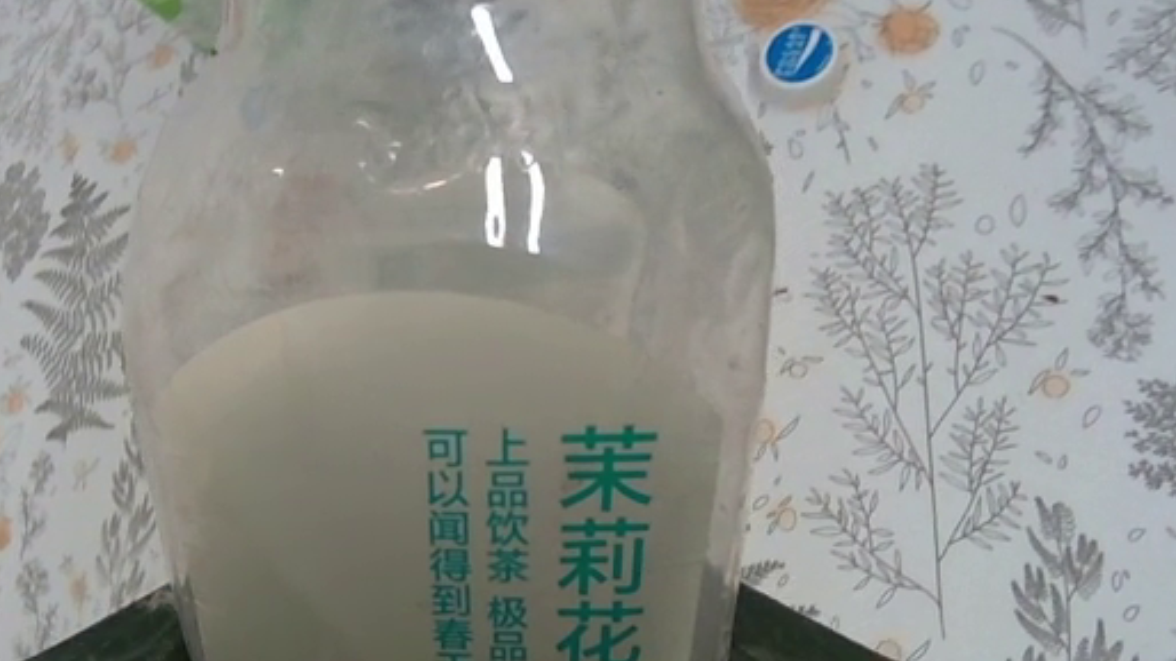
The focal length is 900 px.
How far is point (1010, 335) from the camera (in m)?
0.310
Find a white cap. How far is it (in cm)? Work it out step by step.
Position in the image: (799, 62)
Endpoints: (799, 21), (799, 106)
Apparent size = 106 − 21 = 85 px
Real size ≈ 3.1 cm
Distance = focal length × real size / apparent size = 900 × 3.1 / 85 = 32.8 cm
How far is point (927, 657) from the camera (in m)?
0.305
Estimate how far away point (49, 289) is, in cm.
51.2
